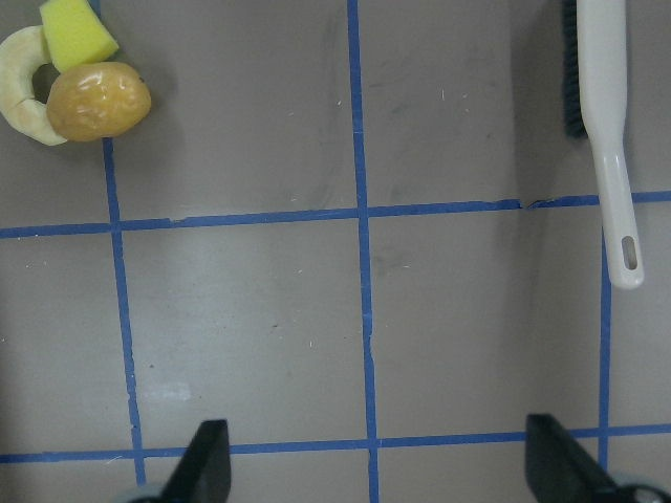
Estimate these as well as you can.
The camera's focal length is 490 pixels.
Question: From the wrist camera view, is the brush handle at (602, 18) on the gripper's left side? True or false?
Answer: false

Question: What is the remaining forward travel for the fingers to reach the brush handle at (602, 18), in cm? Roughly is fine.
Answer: 27 cm

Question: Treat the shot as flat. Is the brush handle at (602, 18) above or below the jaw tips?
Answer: above

